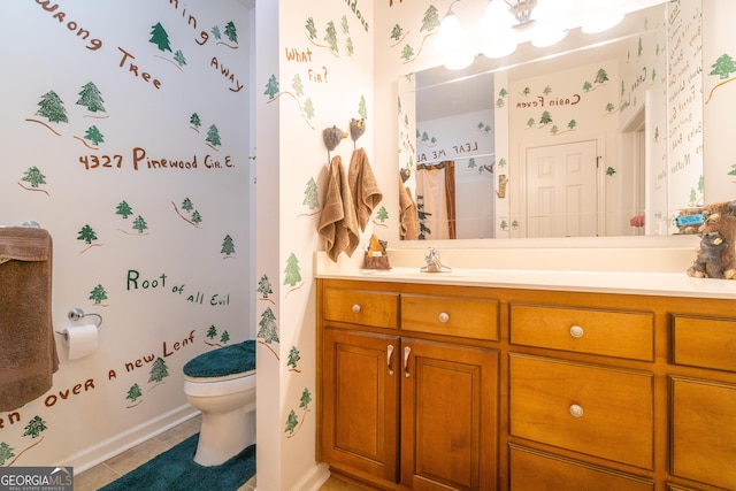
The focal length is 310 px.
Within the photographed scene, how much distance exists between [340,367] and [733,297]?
4.12ft

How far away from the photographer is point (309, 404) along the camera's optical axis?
1402 mm

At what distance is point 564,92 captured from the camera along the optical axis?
4.81 ft

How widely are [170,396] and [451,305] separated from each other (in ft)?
5.98

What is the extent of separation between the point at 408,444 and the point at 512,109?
1.60 m

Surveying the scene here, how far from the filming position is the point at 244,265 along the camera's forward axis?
241 cm

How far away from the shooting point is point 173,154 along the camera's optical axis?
1.92m

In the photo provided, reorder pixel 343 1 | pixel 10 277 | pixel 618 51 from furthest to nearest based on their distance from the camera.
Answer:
pixel 343 1
pixel 618 51
pixel 10 277

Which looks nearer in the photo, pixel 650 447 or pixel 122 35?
pixel 650 447

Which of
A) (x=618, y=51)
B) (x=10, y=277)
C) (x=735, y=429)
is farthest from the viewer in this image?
(x=618, y=51)

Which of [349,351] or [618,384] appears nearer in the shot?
[618,384]

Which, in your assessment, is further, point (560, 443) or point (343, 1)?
point (343, 1)

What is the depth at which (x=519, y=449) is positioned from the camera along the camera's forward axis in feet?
3.40

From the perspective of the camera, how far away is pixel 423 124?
1796 mm

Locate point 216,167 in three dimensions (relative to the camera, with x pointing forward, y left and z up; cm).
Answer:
(219, 105, 54)

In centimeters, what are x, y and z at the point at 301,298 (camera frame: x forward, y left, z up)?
(137, 29, -23)

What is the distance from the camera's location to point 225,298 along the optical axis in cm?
226

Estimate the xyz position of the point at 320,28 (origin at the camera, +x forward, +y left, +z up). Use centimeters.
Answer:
(147, 22, 102)

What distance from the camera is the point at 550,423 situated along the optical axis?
3.25 ft

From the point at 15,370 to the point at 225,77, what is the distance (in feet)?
6.61

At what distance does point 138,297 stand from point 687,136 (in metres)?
2.71

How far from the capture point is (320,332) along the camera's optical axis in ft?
4.72

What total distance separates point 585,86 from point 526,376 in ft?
4.26
